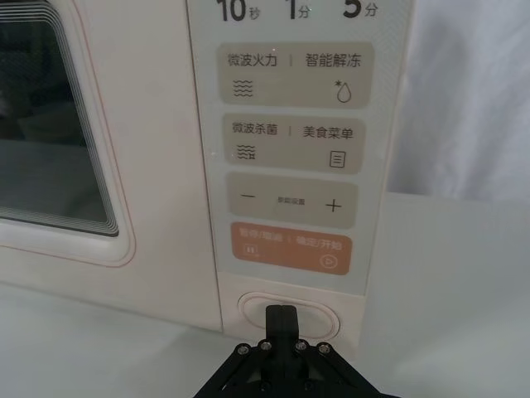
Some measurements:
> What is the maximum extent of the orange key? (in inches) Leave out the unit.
2.4
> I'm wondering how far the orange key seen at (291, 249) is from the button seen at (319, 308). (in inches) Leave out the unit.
1.6
